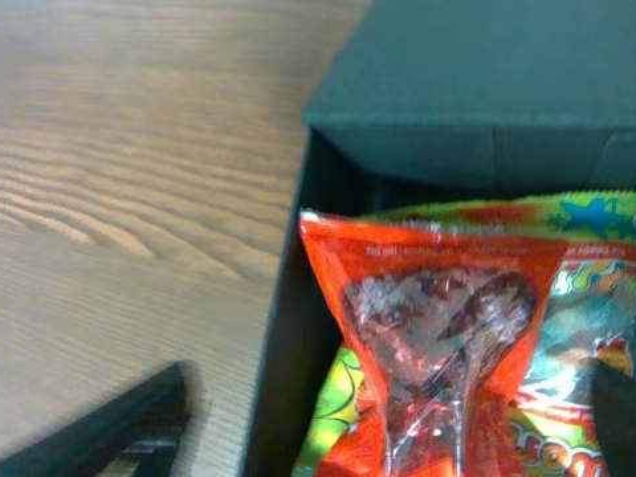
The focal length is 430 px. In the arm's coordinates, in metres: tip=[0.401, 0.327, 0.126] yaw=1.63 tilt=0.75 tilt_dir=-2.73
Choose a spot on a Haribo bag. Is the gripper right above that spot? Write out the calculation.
Haribo bag: at (436, 296)
Spot straight below the gripper: (434, 380)
Gap right in the picture ≈ 0.003 m
Gap up in the picture ≈ 0.028 m
Picture right, in the arm's axes = (cos(yaw), sin(yaw)) = (cos(1.63), sin(1.63)) = (-0.059, 0.998)
Picture up, in the arm's axes = (-sin(yaw), cos(yaw)) = (-0.998, -0.059)
Move = gap right × picture right + gap up × picture up = 0.003 × (-0.059, 0.998) + 0.028 × (-0.998, -0.059) = (-0.028, 0.001) m
Goal = tip + move = (0.401, 0.327) + (-0.028, 0.001) = (0.373, 0.328) m
Distance to move = √((-0.028)² + 0.001²) = 0.028 m
Lined up (within 0.02 m)? 0.028 ≥ 0.02, so no
